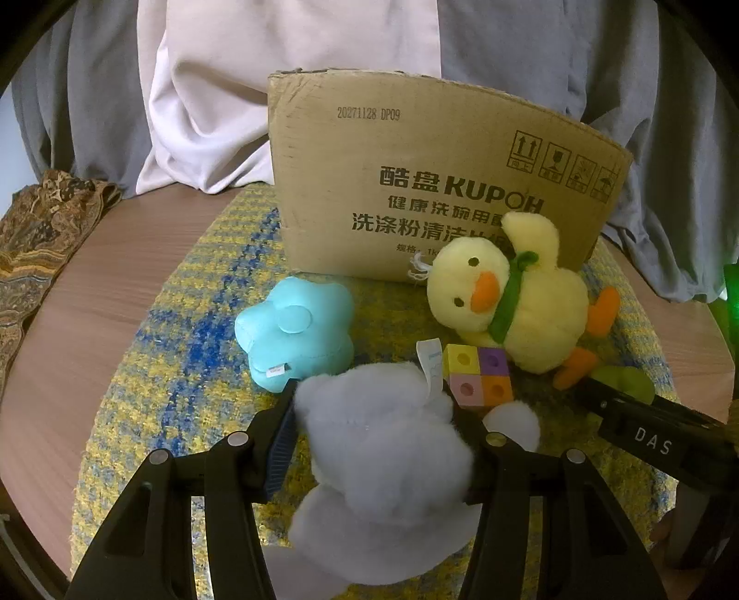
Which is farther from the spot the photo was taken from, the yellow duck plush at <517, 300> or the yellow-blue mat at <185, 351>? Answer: The yellow-blue mat
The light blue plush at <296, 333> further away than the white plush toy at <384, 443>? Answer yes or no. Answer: Yes
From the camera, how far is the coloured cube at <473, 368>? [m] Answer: Around 0.154m
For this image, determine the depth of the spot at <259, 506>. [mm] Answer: Around 115mm
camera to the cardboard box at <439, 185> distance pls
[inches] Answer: Around 5.9in
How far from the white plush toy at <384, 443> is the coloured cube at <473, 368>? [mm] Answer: Around 99mm
